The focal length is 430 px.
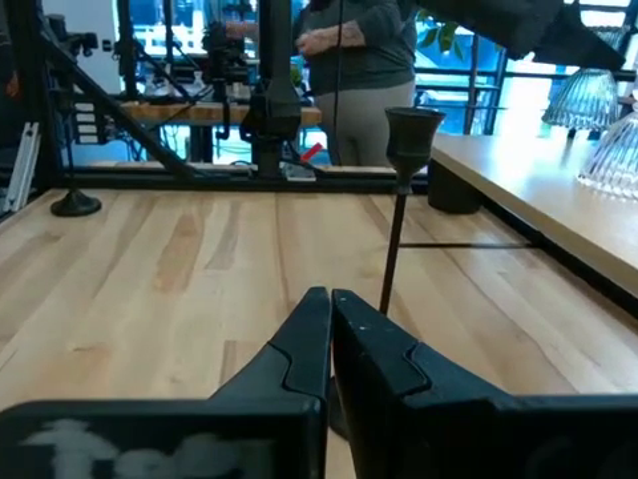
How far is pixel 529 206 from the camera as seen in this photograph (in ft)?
0.945

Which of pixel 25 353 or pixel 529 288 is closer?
pixel 25 353

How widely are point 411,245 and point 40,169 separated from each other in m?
0.593

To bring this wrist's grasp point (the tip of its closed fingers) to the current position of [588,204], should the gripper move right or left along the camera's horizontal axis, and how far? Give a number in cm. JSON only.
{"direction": "right", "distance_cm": 17.5}

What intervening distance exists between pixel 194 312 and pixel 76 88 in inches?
18.99

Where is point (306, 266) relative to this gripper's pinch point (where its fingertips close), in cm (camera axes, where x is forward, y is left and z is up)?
(39.2, 2.1, -1.3)

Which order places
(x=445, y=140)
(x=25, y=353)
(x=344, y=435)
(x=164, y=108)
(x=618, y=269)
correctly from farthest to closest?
1. (x=164, y=108)
2. (x=445, y=140)
3. (x=25, y=353)
4. (x=344, y=435)
5. (x=618, y=269)

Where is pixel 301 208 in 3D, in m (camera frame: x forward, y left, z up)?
(0.681, 0.029, 0.049)

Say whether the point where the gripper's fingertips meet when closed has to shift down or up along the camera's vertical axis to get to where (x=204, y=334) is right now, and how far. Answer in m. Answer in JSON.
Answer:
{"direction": "down", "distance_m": 0.064}

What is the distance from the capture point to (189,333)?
0.372 meters

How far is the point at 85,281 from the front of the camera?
1.434 ft

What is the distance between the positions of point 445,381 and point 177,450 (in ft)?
0.136

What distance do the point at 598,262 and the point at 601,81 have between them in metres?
0.283

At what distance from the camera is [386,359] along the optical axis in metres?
0.070

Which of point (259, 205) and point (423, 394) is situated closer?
point (423, 394)

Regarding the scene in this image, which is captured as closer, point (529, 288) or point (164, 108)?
point (529, 288)

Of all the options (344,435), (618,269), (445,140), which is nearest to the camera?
(618,269)

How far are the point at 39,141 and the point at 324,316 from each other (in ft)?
2.411

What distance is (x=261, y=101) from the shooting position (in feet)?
2.253

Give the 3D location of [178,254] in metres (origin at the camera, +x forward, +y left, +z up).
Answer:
(0.508, 0.168, -0.018)

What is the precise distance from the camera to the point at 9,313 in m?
0.376

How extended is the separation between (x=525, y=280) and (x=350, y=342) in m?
0.488

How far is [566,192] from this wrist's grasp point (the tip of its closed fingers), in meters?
0.278

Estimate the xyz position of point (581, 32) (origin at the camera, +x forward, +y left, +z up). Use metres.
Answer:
(0.403, -0.240, 0.189)

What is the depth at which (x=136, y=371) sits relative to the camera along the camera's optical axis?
1.060ft

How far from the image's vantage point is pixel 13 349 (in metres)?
0.332

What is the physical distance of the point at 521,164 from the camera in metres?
0.392
